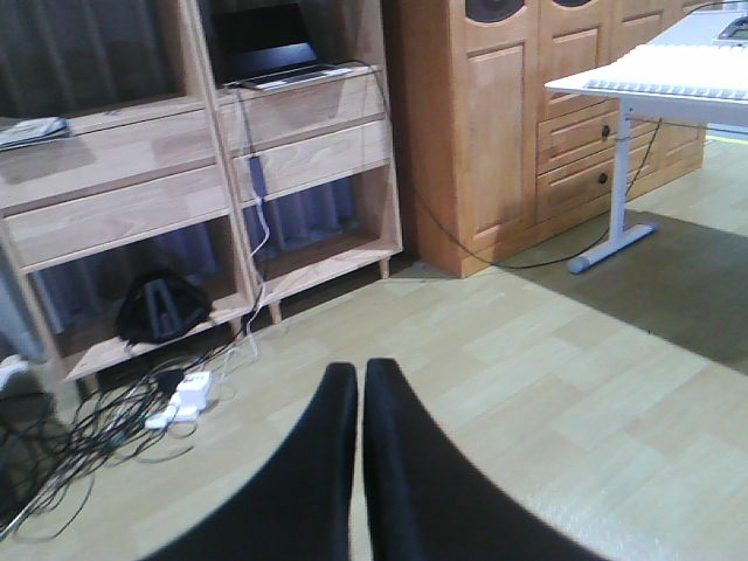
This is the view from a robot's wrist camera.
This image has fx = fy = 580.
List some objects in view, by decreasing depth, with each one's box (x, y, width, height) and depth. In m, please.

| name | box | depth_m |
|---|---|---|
| wooden shelf | [261, 234, 140, 72] | 2.057 |
| wooden cabinet | [383, 0, 321, 276] | 2.008 |
| black laptop | [213, 4, 138, 86] | 1.824 |
| white adjustable desk | [546, 11, 202, 262] | 1.748 |
| black backpack | [115, 270, 98, 75] | 1.731 |
| wooden shelf | [63, 295, 188, 86] | 1.710 |
| wooden shelf | [216, 62, 166, 44] | 1.629 |
| white power strip | [145, 370, 67, 60] | 1.603 |
| wooden cabinet | [0, 0, 402, 379] | 1.545 |
| white keyboard | [584, 44, 164, 57] | 1.515 |
| wooden shelf | [69, 96, 136, 38] | 1.494 |
| stack of papers | [0, 117, 71, 34] | 1.398 |

